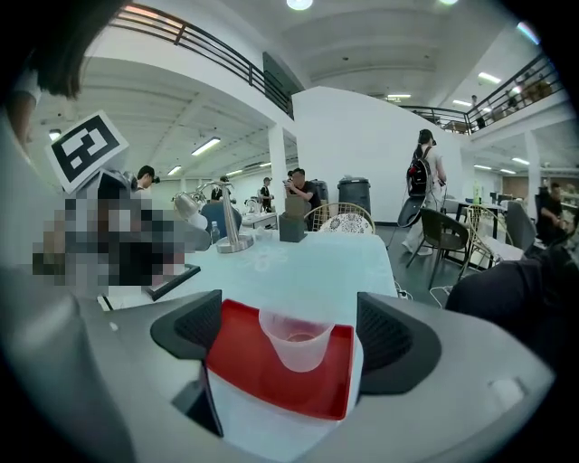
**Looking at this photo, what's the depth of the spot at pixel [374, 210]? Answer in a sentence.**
The spot at pixel [374, 210] appears at a camera distance of 2.62 metres.

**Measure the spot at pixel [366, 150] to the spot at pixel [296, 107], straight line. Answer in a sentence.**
The direct distance between the spot at pixel [366, 150] and the spot at pixel [296, 107] works out to 2.13 metres.

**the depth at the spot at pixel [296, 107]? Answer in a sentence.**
Seen from the camera, the spot at pixel [296, 107] lies at a depth of 2.85 metres.

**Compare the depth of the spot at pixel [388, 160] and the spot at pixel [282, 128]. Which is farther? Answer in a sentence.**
Seen from the camera, of the spot at pixel [388, 160] and the spot at pixel [282, 128] the further one is the spot at pixel [282, 128].

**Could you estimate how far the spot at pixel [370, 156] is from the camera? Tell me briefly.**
The spot at pixel [370, 156] sits 2.41 metres from the camera.

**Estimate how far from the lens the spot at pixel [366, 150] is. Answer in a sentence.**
The photo places the spot at pixel [366, 150] at a depth of 2.41 metres.

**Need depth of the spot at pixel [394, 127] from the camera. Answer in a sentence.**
In camera coordinates, the spot at pixel [394, 127] has a depth of 2.00 metres.

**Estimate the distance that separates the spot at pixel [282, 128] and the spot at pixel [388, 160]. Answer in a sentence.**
Between the spot at pixel [282, 128] and the spot at pixel [388, 160], the distance is 2.33 metres.

